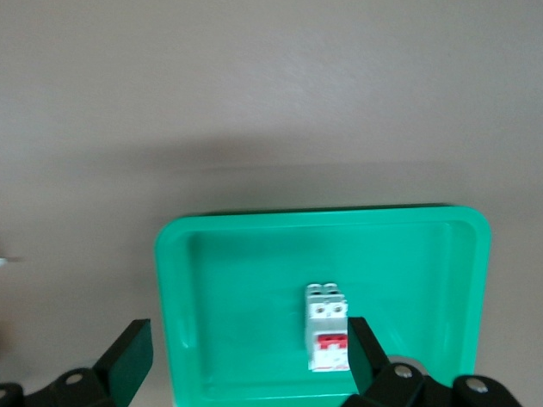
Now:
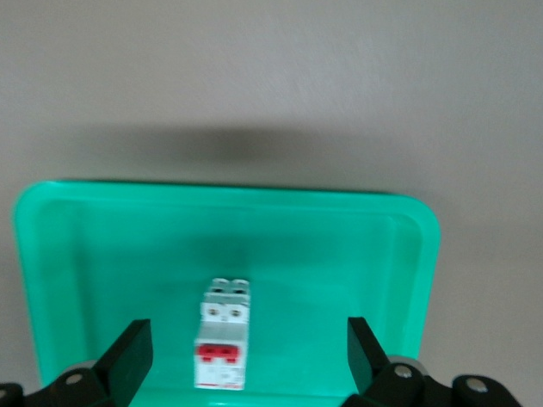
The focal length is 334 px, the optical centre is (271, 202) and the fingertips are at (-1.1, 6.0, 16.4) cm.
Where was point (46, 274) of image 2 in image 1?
[178, 292]
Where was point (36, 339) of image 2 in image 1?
[169, 345]
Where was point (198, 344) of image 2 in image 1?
[316, 335]
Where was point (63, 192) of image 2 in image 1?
[186, 225]
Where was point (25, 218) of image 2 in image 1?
[163, 249]
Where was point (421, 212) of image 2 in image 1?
[473, 216]
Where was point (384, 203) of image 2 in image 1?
[441, 213]
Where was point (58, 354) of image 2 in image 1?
[184, 356]
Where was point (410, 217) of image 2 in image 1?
[464, 221]
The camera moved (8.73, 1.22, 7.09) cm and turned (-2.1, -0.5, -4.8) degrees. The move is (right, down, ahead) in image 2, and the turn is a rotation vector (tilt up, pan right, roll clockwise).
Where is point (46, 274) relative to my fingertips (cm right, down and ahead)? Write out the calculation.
In image 1: (178, 292)
Lens distortion: small
Without the rotation = (178, 292) rotated by (2.1, 0.5, 4.8) degrees = (175, 271)
Disparity in x = 175 - 46 = 129 px
Pixels from centre = 175 - 271 = -96 px
Depth = (focal length * move right - pixels from centre * move ahead) / disparity = (334 * 8.73 - (-96) * 7.09) / 129 = (2915.82 - (-680.64)) / 129 = 3596.46 / 129 = 27.9 cm
Right of the camera ~ -19.1 cm
Down from the camera ~ 6.1 cm
From the fingertips = (right, down, depth) - fingertips = (-19.1, 6.1, 27.9) - (-1.1, 6.0, 16.4) = (-18.0, 0.1, 11.5) cm
Between the fingers? no
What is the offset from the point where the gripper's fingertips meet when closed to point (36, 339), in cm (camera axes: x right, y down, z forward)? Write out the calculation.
In image 1: (169, 345)
Lens distortion: small
Without the rotation = (169, 345) rotated by (2.1, 0.5, 4.8) degrees = (163, 322)
Disparity in x = 163 - 36 = 127 px
Pixels from centre = 163 - 271 = -108 px
Depth = (focal length * move right - pixels from centre * move ahead) / disparity = (334 * 8.73 - (-108) * 7.09) / 127 = (2915.82 - (-765.72)) / 127 = 3681.54 / 127 = 29.0 cm
Right of the camera ~ -20.6 cm
Down from the camera ~ 12.1 cm
From the fingertips = (right, down, depth) - fingertips = (-20.6, 12.1, 29.0) - (-1.1, 6.0, 16.4) = (-19.5, 6.1, 12.6) cm
Between the fingers? no
